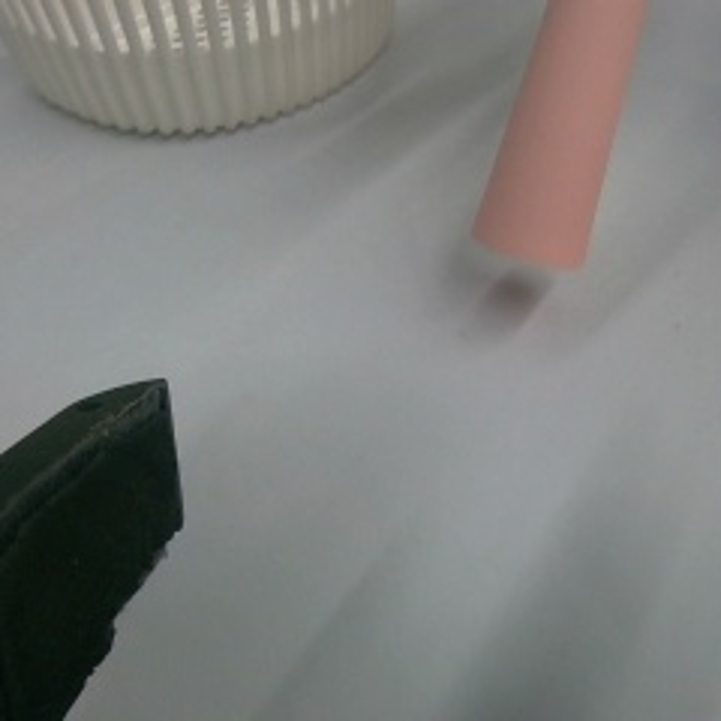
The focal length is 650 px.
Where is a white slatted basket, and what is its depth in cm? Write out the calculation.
Pixel: (157, 67)
Edges: (22, 67), (362, 67)
Size in the image = 362 - 22 = 340 px
Physical size ≈ 11.5 cm
Depth = focal length × physical size / size in the image = 650 × 11.5 / 340 = 22.0 cm
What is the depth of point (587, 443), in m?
0.158
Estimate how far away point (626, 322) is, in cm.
18.4
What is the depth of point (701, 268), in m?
0.200
